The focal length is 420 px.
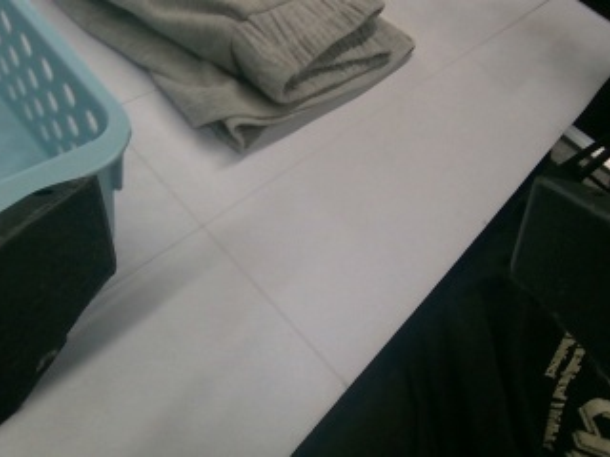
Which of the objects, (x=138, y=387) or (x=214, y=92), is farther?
(x=214, y=92)

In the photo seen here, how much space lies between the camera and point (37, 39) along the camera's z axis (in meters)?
0.14

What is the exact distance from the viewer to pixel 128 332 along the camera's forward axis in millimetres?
176

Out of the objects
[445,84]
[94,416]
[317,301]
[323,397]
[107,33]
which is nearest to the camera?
[94,416]

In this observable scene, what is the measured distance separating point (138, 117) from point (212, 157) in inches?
1.95

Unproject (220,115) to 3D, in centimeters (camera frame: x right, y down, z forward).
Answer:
(-4.7, -6.3, 22.6)

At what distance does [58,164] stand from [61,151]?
0.254 ft

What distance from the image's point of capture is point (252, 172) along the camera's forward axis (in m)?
0.24

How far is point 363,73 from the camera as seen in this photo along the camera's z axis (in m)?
0.31

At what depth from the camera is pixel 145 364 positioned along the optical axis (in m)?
0.17

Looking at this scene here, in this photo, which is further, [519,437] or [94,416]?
[519,437]

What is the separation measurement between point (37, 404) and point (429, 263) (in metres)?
0.20

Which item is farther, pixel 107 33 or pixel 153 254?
pixel 107 33

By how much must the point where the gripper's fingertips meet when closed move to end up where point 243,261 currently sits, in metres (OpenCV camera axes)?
(-0.031, 0.022, 0.103)

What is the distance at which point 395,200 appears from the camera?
264 millimetres

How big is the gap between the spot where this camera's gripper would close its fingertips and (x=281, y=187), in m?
0.14

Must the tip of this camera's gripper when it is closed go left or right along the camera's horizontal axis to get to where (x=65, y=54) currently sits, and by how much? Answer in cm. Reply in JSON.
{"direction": "left", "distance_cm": 8.1}

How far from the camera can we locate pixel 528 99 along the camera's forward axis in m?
0.37

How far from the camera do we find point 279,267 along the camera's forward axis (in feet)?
0.70

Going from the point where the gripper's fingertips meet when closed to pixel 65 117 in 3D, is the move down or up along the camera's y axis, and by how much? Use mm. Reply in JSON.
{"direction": "up", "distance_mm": 40}

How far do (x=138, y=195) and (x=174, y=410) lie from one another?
10.7cm

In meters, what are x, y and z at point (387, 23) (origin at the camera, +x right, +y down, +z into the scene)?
(0.066, -0.166, 0.337)

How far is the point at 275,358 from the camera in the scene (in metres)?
0.19

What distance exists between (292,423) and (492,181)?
219 millimetres

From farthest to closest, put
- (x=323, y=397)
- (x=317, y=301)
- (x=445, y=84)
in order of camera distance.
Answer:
(x=445, y=84) > (x=317, y=301) > (x=323, y=397)

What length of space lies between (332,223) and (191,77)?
122 mm

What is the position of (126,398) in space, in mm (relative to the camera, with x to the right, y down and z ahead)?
(-72, 69, 163)
